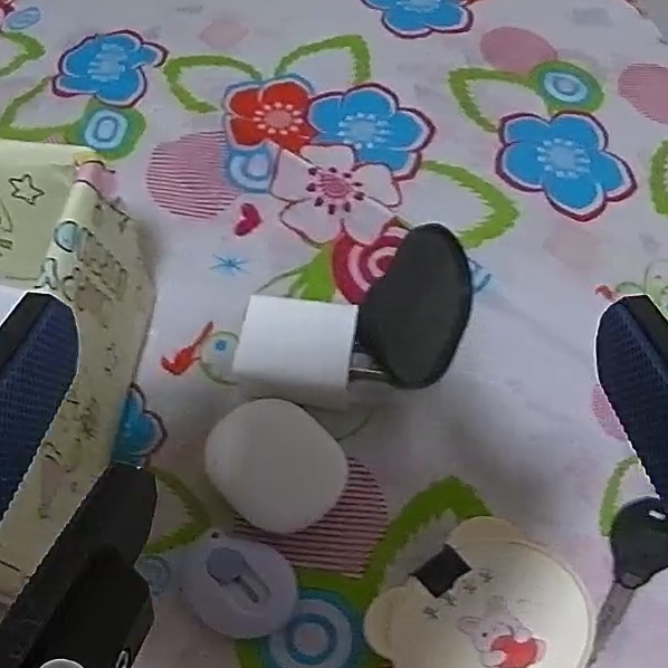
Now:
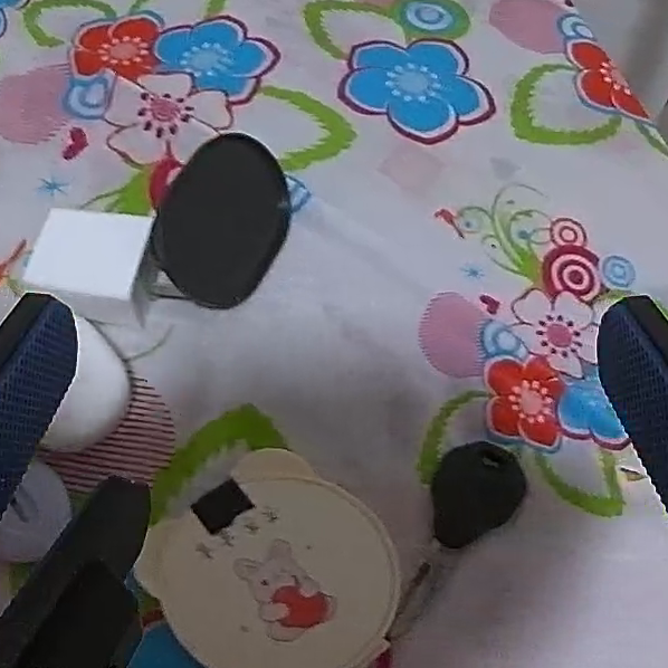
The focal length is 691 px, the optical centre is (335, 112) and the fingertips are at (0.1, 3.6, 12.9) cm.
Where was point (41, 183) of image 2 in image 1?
[218, 261]
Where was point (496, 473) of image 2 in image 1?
[662, 523]
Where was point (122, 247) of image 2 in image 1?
[328, 335]
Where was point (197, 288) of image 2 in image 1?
[399, 372]
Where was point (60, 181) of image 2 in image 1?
[237, 259]
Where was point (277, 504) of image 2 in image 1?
[490, 565]
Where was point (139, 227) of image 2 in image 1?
[345, 316]
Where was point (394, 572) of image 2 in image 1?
[590, 615]
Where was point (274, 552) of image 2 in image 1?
[491, 607]
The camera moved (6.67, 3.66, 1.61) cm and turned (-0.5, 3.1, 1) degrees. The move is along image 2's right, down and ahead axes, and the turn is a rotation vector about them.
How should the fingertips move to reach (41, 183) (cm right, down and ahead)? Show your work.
Match in image 1: (218, 261)
Lens distortion: too large to triangulate
Depth ~ 30.6 cm
Right of the camera ~ -14.0 cm
Down from the camera ~ 3.4 cm
From the fingertips = (right, down, depth) - fingertips = (-14.0, 3.4, 30.6) - (0.1, 3.6, 12.9) = (-14.1, -0.2, 17.7) cm
If I closed now, would that point be between the fingertips? no
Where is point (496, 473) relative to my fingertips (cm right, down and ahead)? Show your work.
Match in image 1: (662, 523)
Lens distortion: too large to triangulate
Depth ~ 20.8 cm
Right of the camera ~ 5.5 cm
Down from the camera ~ 12.3 cm
From the fingertips = (right, down, depth) - fingertips = (5.5, 12.3, 20.8) - (0.1, 3.6, 12.9) = (5.4, 8.7, 7.9) cm
If I closed now, would that point be between the fingertips? no
